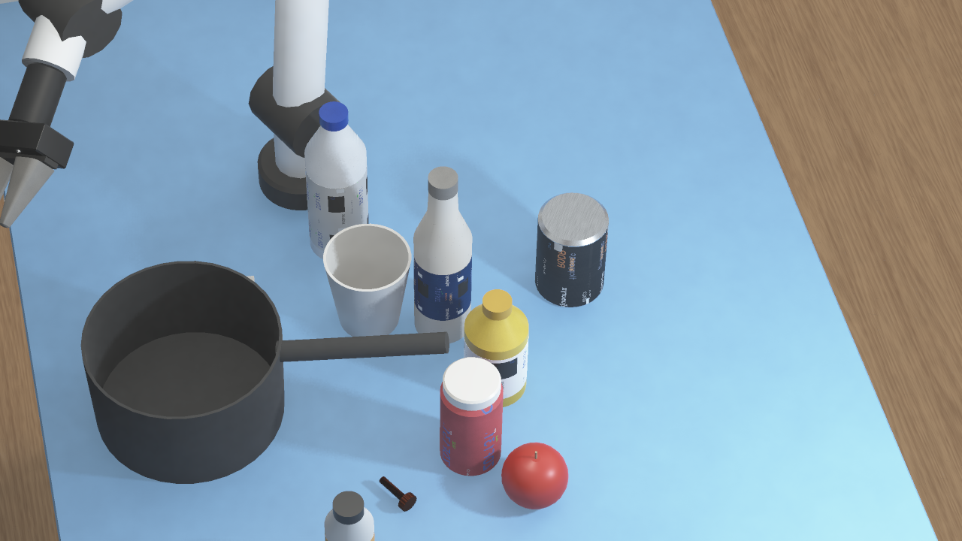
depth to the cup located at x=367, y=277: 8.8 feet
Euclidean distance the cup located at x=367, y=277 to the jar located at x=470, y=416: 0.9 feet
camera range to pixel x=146, y=495: 8.3 feet
camera depth of pixel x=93, y=433: 8.5 feet
viewer distance to the bottle located at x=500, y=340: 8.3 feet
distance from camera to the jar located at x=470, y=416: 8.1 feet
